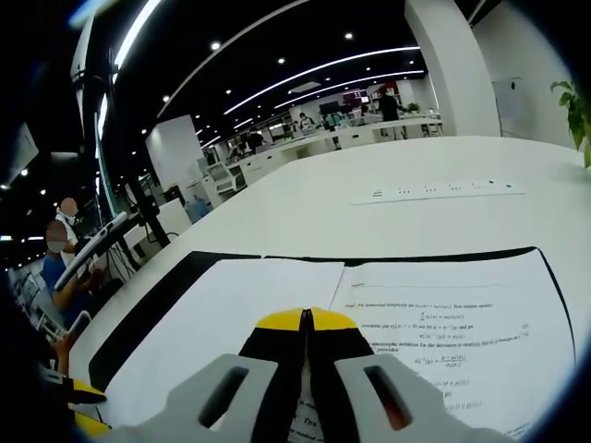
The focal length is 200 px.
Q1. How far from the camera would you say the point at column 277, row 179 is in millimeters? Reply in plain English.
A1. Seen from the camera, the point at column 277, row 179 lies at a depth of 636 mm.

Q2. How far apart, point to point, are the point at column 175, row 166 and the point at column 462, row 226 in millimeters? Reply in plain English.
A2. The estimated distance from the point at column 462, row 226 to the point at column 175, row 166 is 4817 mm.

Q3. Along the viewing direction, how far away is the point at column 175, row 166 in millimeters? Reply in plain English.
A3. From where the picture was taken, the point at column 175, row 166 is about 3610 mm away.

